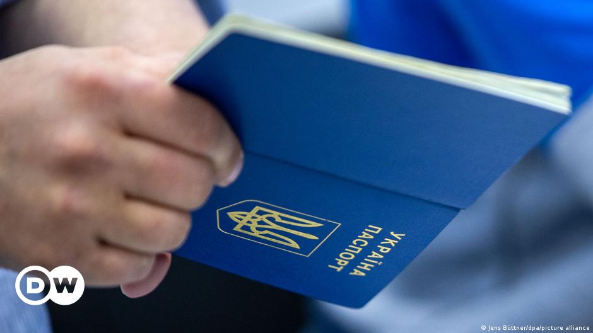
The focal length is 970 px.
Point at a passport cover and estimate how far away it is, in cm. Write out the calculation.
Location: (344, 160)
Edge pixels: (211, 195), (564, 116)
Size in the image = sqrt((564 - 211)**2 + (195 - 116)**2) = 362 px
Physical size ~ 13.0 cm
Distance from the camera = focal length * physical size / size in the image = 970 * 13.0 / 362 = 34.8 cm
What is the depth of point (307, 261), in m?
0.406
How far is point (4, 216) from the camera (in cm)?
34.4
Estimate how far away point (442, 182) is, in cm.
36.0
